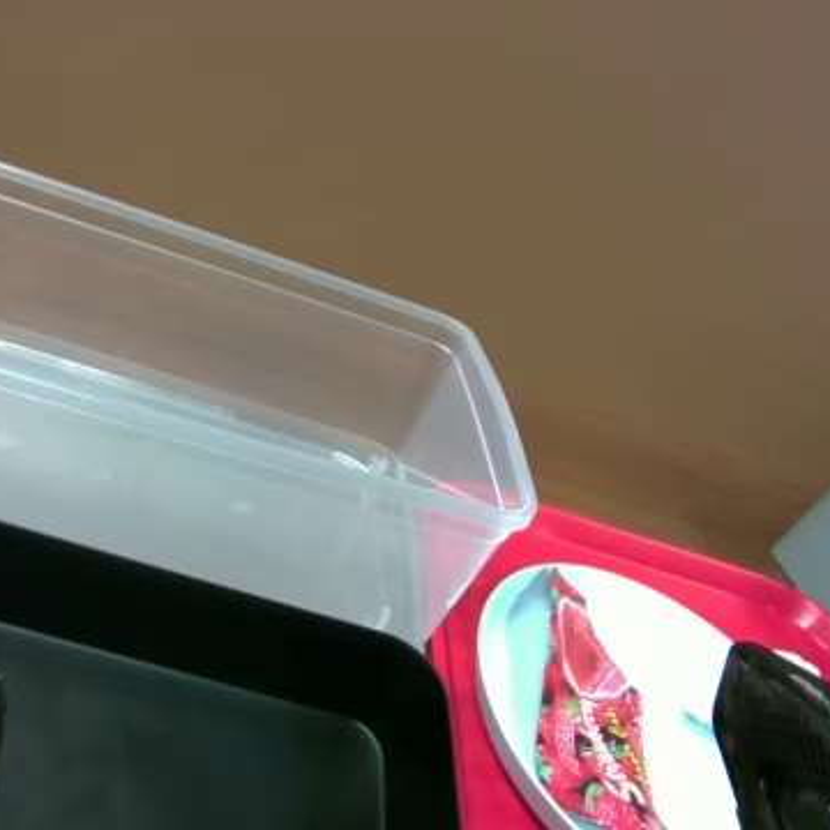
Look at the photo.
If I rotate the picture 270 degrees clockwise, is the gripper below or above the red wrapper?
Below.
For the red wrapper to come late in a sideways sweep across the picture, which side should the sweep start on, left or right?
Left.
